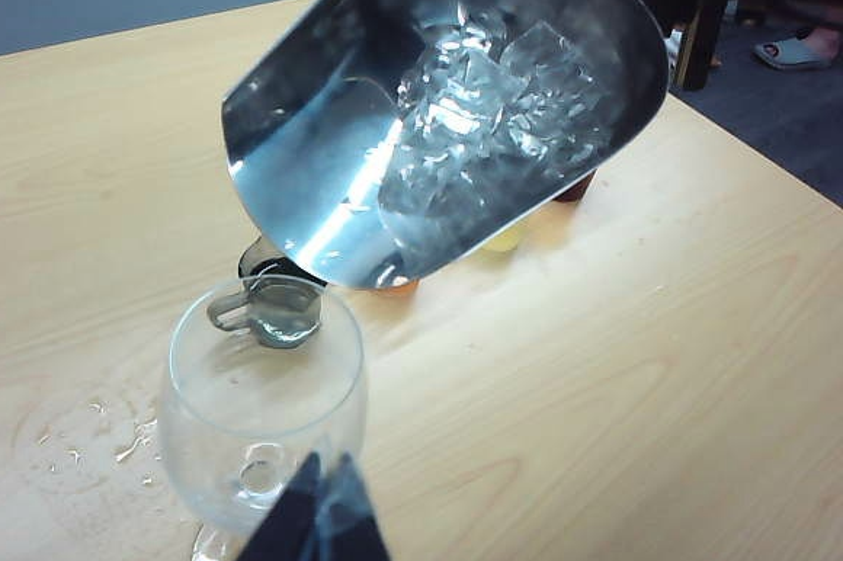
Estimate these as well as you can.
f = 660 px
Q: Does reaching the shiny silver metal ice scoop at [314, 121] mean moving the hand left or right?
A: left
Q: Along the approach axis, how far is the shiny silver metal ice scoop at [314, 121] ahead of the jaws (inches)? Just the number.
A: 5.8
